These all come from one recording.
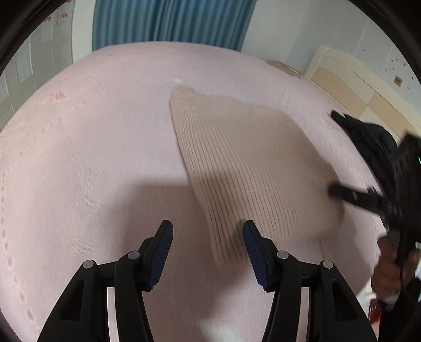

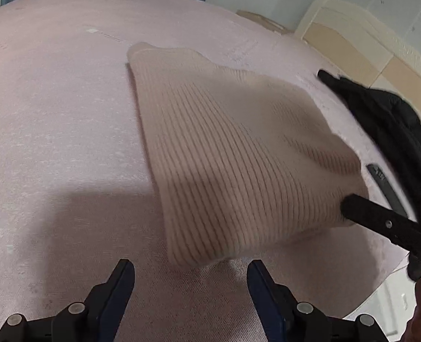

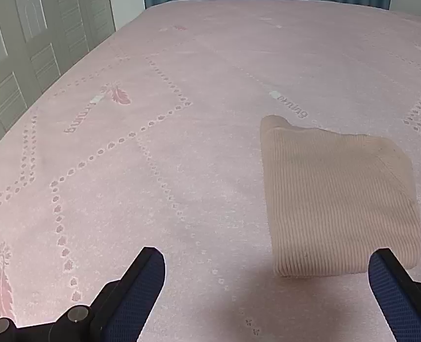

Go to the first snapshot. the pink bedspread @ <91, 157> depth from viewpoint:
20.2 centimetres
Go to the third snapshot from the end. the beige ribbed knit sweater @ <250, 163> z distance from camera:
18.9 centimetres
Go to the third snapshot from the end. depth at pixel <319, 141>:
37.4 centimetres
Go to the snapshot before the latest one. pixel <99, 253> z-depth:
13.2 centimetres
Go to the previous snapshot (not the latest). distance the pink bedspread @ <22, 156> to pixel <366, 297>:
40.1 centimetres
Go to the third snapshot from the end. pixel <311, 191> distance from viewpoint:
16.8 centimetres
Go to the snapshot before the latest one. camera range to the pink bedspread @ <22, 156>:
15.9 centimetres
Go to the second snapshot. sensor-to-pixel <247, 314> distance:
14.1 centimetres
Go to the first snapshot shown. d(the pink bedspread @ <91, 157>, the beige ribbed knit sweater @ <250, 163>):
22.9 centimetres
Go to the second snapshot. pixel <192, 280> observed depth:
14.4 centimetres
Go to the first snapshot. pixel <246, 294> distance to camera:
13.8 centimetres
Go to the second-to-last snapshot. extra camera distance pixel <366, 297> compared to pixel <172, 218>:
5.2 centimetres
